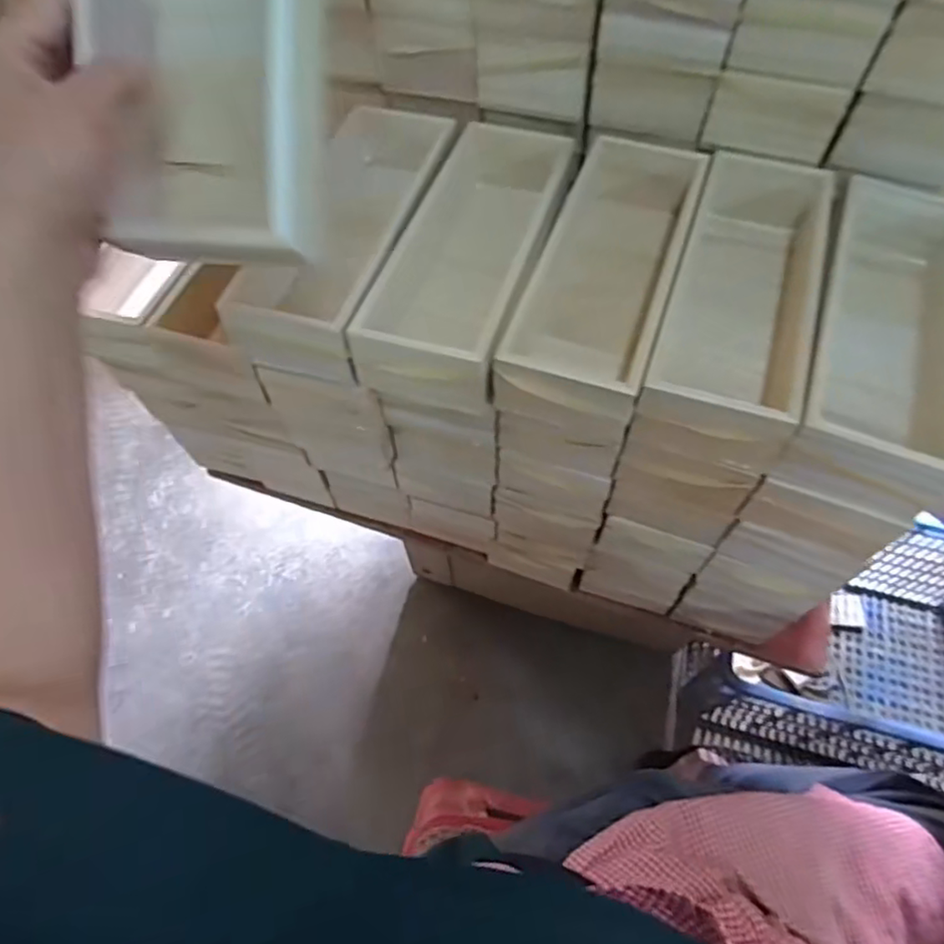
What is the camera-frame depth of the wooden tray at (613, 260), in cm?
51.6
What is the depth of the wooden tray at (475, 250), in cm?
53.1
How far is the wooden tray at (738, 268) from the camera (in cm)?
49.3
